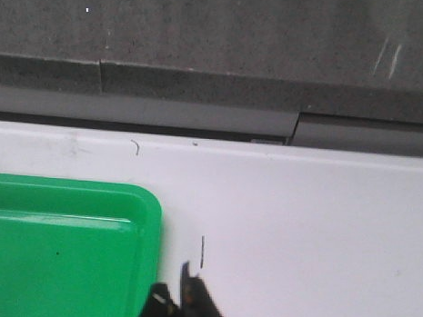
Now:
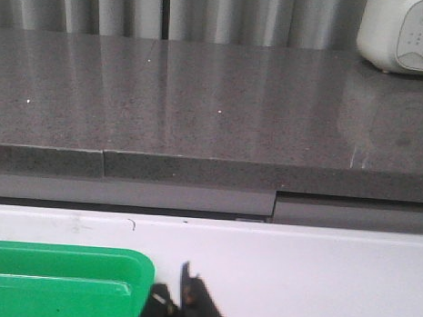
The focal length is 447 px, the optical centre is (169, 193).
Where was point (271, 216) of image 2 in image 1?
[291, 137]
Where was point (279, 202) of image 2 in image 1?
[302, 122]
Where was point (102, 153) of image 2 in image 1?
[99, 64]
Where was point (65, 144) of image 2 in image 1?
[55, 53]
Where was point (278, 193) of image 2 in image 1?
[303, 113]
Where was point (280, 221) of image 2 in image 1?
[301, 143]
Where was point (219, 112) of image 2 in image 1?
[238, 3]
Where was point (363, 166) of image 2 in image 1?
[406, 85]
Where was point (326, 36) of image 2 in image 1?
out of view
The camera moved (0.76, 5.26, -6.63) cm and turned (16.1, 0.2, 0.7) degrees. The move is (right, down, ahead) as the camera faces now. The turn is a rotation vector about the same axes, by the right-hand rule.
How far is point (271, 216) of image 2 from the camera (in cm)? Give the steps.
In image 1: (291, 137)
Lens distortion: small
With the camera's turn undone = (291, 137) rotated by (-16.1, -0.2, -0.7) degrees = (290, 262)
Parallax in y = 262 - 216 = 46 px
Pixels from centre = 262 - 193 = 69 px
Depth = (focal length * move down - pixels from centre * move ahead) / parallax = (447 * 5.26 - 69 * (-6.63)) / 46 = (2351.22 - (-457.47)) / 46 = 2808.69 / 46 = 61.1 cm
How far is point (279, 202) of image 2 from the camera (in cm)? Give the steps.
In image 1: (302, 122)
Lens distortion: small
With the camera's turn undone = (302, 122) rotated by (-16.1, -0.2, -0.7) degrees = (299, 247)
Parallax in y = 247 - 202 = 45 px
Pixels from centre = 247 - 193 = 54 px
Depth = (focal length * move down - pixels from centre * move ahead) / parallax = (447 * 5.26 - 54 * (-6.63)) / 45 = (2351.22 - (-358.02)) / 45 = 2709.24 / 45 = 60.2 cm
